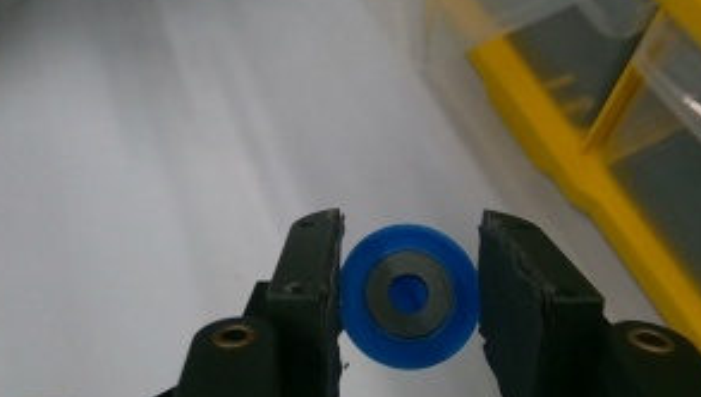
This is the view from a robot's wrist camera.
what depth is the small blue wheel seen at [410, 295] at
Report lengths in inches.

roughly 3.5 inches

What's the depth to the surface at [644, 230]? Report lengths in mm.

roughly 215 millimeters

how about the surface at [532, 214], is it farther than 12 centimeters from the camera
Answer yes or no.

yes

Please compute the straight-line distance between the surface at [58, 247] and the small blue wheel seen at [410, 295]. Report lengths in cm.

roughly 23.0 centimeters

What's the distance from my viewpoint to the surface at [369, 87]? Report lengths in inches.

roughly 11.5 inches

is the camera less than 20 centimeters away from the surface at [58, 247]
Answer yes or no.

no

